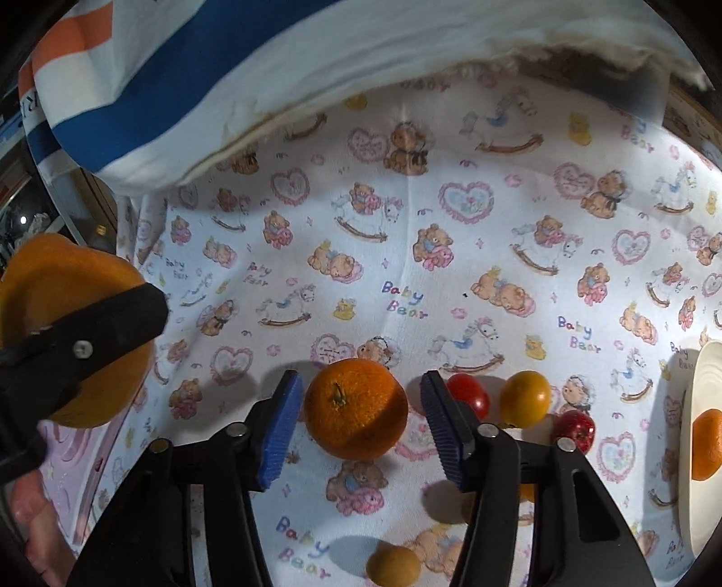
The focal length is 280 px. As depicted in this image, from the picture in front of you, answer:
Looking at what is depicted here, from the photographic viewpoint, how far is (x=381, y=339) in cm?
17.2

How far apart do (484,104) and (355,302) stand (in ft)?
0.501

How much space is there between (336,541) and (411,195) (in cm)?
20.7

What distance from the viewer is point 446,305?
18.1 cm

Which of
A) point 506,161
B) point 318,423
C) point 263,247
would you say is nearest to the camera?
point 318,423

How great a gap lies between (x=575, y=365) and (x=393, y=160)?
17.6 centimetres

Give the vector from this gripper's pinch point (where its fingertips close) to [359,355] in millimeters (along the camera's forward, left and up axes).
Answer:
(38, 2, 5)

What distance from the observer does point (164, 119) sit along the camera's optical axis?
10.8 centimetres

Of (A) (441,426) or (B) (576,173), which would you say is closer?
(A) (441,426)

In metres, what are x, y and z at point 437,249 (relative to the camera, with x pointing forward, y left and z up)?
(0.191, -0.055, 0.040)

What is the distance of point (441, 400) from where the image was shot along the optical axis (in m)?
0.093

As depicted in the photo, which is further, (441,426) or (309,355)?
(309,355)

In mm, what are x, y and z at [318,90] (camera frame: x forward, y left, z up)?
(84, 17, 84)

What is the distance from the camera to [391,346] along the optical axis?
6.63 inches

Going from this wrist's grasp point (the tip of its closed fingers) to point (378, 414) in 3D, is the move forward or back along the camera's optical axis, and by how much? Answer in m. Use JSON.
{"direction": "back", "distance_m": 0.029}

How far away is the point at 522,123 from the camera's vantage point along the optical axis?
10.6 cm

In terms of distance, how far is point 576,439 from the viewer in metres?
0.094

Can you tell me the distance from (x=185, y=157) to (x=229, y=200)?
0.103 m

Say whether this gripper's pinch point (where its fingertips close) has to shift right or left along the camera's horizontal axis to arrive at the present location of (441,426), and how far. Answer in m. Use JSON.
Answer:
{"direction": "right", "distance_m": 0.027}

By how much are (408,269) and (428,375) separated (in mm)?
105

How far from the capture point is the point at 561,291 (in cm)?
16.5

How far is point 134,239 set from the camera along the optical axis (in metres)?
0.273

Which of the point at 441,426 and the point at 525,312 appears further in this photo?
the point at 525,312

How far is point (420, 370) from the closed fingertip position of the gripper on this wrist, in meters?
0.042

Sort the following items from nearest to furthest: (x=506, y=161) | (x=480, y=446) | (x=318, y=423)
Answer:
1. (x=480, y=446)
2. (x=318, y=423)
3. (x=506, y=161)

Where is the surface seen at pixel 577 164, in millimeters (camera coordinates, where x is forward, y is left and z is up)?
(106, -123, 80)

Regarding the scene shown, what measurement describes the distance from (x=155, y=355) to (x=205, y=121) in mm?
199
